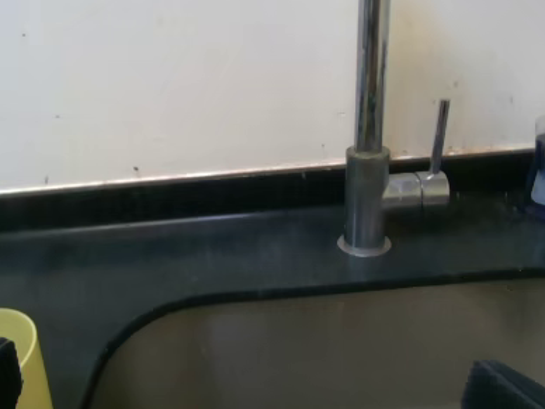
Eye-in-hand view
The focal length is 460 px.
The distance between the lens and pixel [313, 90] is 468 mm.
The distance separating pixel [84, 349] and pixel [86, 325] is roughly 29 mm.
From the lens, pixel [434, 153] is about 408 mm away.
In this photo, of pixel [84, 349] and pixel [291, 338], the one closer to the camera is pixel [84, 349].
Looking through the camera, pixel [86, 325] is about 353 mm away.
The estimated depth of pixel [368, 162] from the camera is 381 mm.
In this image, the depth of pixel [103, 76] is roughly 442 mm.
